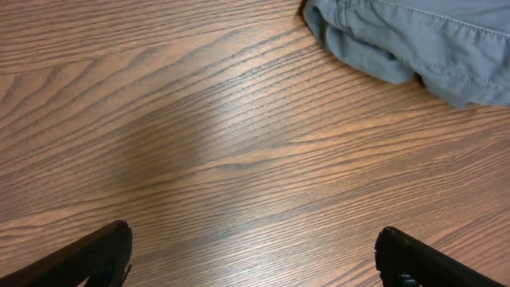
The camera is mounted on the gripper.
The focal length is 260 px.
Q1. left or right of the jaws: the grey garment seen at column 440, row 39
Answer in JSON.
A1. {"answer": "right"}

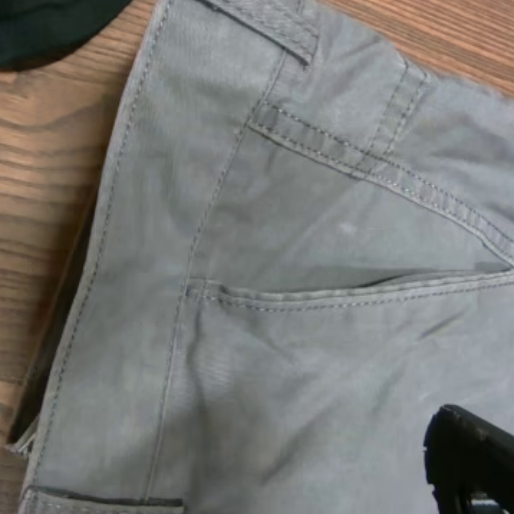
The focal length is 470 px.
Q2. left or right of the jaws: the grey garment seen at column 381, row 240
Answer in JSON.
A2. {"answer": "right"}

